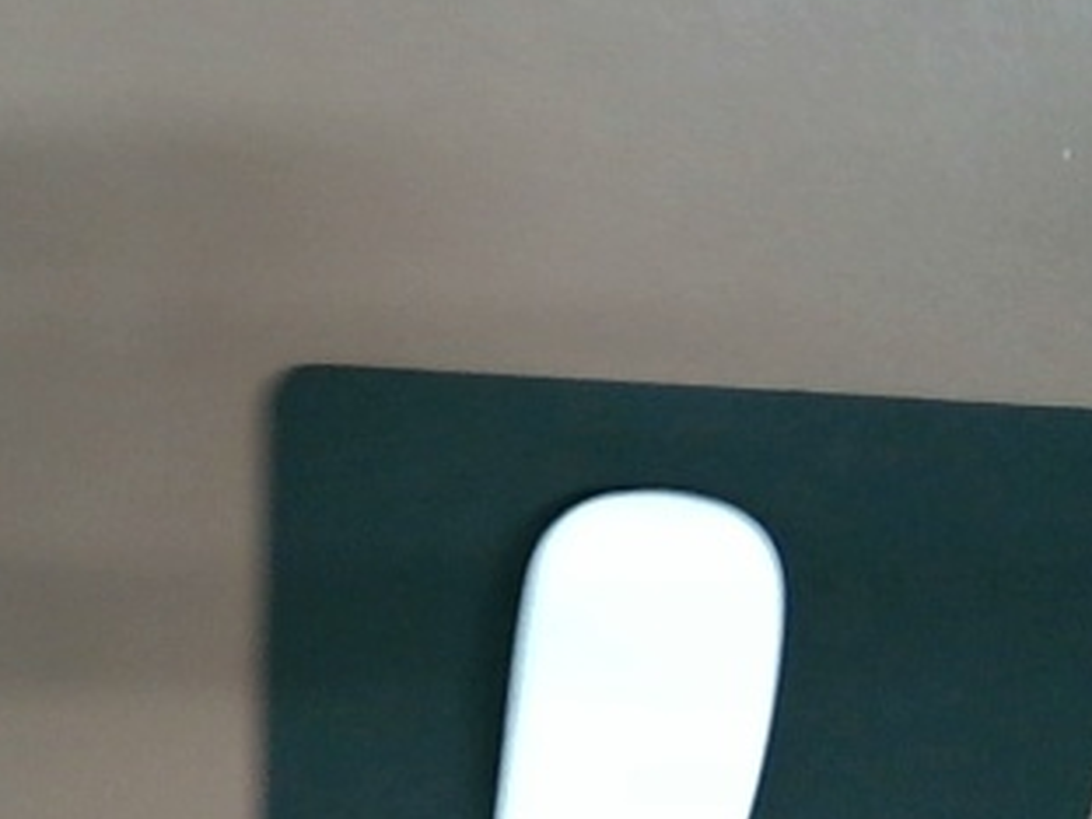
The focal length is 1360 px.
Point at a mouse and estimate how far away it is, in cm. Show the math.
Position in the image: (638, 712)
Endpoints: (510, 695), (767, 728)
Size in the image = sqrt((767 - 510)**2 + (728 - 695)**2) = 259 px
Actual size ~ 6.0 cm
Depth = focal length * actual size / size in the image = 1360 * 6.0 / 259 = 31.5 cm
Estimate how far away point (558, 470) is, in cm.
30.5
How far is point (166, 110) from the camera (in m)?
0.279
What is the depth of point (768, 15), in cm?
27.1
